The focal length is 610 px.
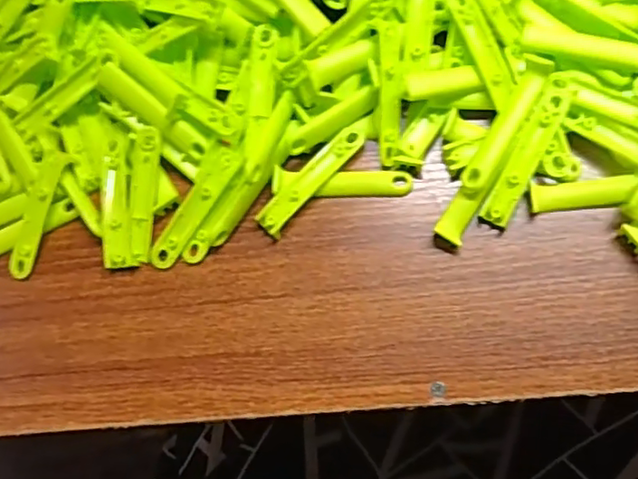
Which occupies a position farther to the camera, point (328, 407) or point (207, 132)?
point (207, 132)

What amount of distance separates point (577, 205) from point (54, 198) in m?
0.290

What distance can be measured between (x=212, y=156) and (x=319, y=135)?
0.201 ft

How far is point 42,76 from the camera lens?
371 millimetres

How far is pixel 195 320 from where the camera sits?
1.109 feet

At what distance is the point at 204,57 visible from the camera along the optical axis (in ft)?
1.182

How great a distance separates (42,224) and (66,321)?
0.058 metres

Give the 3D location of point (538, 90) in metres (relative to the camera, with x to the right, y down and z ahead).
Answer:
(0.115, -0.078, 0.317)

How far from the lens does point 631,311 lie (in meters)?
0.301

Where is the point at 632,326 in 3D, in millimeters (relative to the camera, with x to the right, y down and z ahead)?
(159, 44, 299)

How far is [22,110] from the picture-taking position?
371 millimetres

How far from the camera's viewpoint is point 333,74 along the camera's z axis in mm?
329

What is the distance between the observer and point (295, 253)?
0.339 m

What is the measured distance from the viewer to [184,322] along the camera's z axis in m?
0.339

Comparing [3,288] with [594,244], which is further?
[3,288]

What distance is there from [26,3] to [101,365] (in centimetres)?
22.3

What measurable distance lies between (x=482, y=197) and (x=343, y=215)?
7.7 centimetres

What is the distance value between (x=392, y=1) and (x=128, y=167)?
0.174 metres

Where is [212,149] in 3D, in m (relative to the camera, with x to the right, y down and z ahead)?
(-0.059, -0.050, 0.344)

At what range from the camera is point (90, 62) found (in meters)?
0.361
